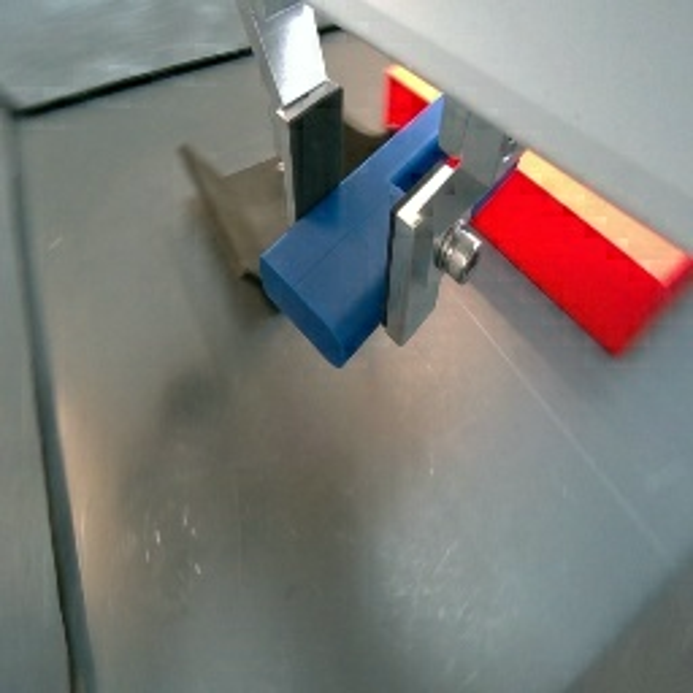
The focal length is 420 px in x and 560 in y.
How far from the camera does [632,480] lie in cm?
21.9

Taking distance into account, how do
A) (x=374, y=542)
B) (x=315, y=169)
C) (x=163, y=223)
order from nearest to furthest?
(x=315, y=169) → (x=374, y=542) → (x=163, y=223)

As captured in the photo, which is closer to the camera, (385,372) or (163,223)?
(385,372)

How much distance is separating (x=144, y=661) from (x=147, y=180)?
0.908ft

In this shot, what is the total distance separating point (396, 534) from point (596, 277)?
0.168 m

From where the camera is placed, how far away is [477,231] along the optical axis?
0.319m

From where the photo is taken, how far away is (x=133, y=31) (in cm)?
42.1

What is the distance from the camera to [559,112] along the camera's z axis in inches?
2.45

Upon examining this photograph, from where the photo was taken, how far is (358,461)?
0.223m

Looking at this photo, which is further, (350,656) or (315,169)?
(350,656)

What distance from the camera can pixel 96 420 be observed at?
0.234 m

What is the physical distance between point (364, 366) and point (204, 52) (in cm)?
34.6

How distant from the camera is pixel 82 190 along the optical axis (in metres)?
0.340

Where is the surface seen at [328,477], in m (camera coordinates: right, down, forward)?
(-0.005, 0.051, 0.219)

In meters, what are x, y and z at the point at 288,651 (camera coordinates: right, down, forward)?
(-0.021, 0.098, 0.179)

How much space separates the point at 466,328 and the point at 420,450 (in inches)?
3.02

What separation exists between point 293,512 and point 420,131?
0.146 meters

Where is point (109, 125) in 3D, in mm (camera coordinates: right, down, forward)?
(-213, -155, 391)

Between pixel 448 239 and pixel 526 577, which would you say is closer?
pixel 448 239

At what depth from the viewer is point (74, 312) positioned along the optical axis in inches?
10.79

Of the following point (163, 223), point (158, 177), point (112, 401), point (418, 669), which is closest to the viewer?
point (418, 669)

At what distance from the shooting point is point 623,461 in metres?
0.224

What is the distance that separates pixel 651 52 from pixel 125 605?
222 mm
